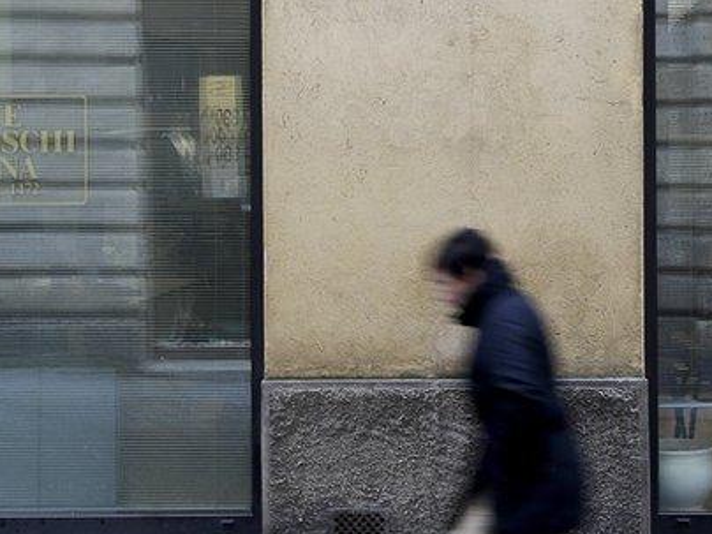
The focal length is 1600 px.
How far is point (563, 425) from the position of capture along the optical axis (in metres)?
5.73

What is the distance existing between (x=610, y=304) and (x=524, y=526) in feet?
5.40

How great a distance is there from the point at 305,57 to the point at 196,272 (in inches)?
46.9

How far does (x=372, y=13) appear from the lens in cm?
703

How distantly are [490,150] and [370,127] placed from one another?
0.54m

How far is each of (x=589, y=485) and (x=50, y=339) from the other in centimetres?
262

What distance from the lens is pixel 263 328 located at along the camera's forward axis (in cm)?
735

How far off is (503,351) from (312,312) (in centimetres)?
164

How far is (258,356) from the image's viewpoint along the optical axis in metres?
7.47

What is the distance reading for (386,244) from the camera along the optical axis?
7.08m

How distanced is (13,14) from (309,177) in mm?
1695

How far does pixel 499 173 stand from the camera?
7.04m

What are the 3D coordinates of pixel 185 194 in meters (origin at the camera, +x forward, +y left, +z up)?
(7.54, 0.80, 0.34)

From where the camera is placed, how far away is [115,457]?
762 centimetres

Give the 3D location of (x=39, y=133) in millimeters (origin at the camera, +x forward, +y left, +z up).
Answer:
(7605, 1490, 635)

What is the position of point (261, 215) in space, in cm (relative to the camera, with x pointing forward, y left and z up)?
(737, 43, 24)

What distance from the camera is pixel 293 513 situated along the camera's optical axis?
7122 mm

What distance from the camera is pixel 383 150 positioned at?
7057 mm
